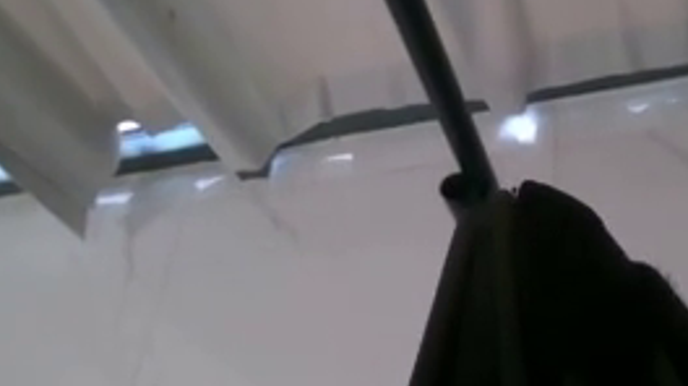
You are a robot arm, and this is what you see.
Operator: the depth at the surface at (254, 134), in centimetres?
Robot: 175.6 centimetres.
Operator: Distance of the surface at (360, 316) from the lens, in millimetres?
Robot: Approximately 1485 millimetres.
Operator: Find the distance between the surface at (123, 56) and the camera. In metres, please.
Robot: Estimated at 1.682 metres.
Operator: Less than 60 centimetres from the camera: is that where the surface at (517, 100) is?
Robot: no
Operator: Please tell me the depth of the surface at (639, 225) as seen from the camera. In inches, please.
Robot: The surface at (639, 225) sits about 53.4 inches away.
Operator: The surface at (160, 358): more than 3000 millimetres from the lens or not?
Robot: no
